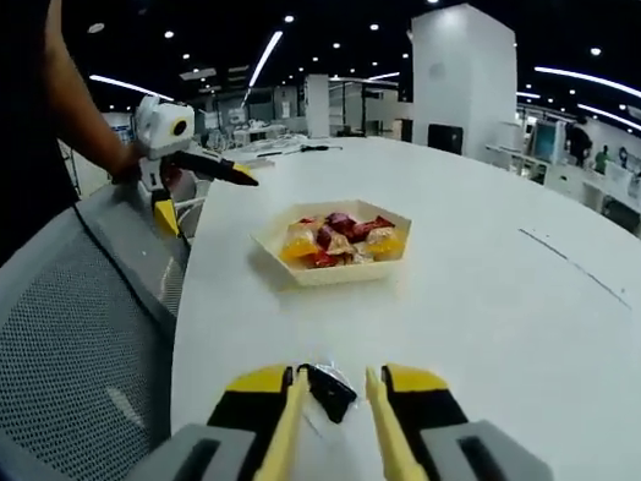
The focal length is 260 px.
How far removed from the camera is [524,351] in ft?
0.552

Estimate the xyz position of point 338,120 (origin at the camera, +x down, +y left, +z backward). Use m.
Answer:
(-3.100, -0.414, -6.138)

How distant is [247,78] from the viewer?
18.468 ft

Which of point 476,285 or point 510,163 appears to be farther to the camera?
point 510,163

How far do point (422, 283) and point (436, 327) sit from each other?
70 millimetres

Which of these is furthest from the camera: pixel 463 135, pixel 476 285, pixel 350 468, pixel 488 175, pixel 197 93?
pixel 197 93

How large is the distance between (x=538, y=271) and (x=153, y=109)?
580mm

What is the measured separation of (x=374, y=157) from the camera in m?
1.014

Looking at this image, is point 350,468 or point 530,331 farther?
point 530,331

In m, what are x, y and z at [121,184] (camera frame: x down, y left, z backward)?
(-0.085, 0.288, -0.285)

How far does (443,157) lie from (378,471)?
4.144 feet

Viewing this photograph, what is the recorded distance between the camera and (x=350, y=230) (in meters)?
0.354

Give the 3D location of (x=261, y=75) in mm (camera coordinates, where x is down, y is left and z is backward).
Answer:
(-4260, 1588, -5539)

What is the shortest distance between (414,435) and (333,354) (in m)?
0.149

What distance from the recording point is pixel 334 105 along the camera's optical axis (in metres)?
5.993

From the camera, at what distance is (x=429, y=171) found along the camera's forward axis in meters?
0.785

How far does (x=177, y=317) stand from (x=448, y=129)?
9.933ft

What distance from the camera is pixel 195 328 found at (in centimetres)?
22.8

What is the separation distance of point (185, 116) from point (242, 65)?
21.421 ft

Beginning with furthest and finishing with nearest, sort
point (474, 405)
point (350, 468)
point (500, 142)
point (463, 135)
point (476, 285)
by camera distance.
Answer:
1. point (463, 135)
2. point (500, 142)
3. point (476, 285)
4. point (474, 405)
5. point (350, 468)

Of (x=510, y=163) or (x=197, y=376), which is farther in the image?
(x=510, y=163)

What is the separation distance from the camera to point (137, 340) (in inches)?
7.19

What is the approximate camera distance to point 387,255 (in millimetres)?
294
